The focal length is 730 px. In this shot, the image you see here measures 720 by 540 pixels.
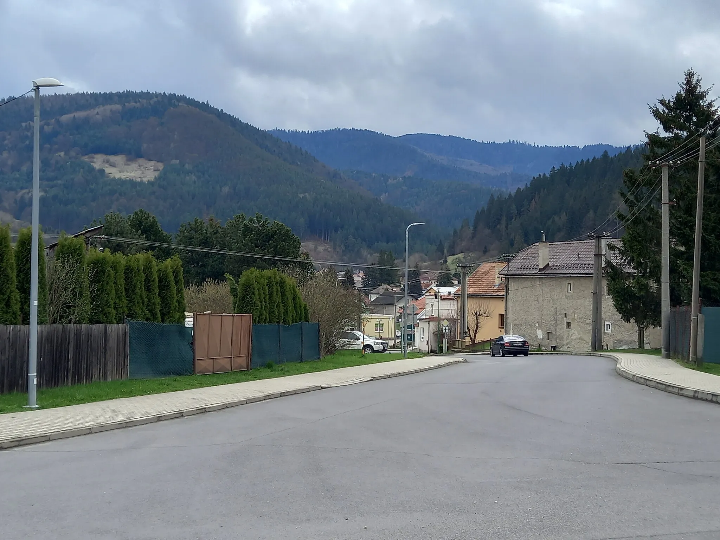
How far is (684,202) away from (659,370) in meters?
14.3

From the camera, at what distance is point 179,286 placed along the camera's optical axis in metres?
25.6

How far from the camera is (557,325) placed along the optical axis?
206 feet

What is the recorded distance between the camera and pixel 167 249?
2315 inches

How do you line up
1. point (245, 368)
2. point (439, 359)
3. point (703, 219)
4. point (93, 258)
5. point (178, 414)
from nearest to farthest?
point (178, 414) → point (93, 258) → point (245, 368) → point (703, 219) → point (439, 359)

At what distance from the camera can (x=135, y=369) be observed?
2152 cm

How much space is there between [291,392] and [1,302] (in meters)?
7.47

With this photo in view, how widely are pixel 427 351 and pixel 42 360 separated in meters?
55.5

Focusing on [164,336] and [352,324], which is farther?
[352,324]

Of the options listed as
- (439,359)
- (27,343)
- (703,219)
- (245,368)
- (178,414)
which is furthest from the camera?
(439,359)

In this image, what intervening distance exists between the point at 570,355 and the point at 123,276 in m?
30.8

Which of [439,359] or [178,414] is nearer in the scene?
[178,414]

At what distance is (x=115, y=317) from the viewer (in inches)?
843

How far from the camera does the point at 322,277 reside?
144ft

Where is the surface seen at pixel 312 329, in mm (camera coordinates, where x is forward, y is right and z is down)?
(33688, -2204, 2753)

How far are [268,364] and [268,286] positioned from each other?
4.15 m

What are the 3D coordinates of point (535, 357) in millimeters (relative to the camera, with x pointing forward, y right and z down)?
(45125, 10825, 5353)

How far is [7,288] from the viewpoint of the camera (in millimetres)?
17656

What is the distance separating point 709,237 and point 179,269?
2394 cm

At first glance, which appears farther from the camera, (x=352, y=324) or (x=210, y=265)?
(x=210, y=265)

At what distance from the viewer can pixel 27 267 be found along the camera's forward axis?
1855cm

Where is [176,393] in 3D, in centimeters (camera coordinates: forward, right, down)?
(1855, -464, 313)

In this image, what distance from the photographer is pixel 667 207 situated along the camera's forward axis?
32.2 m
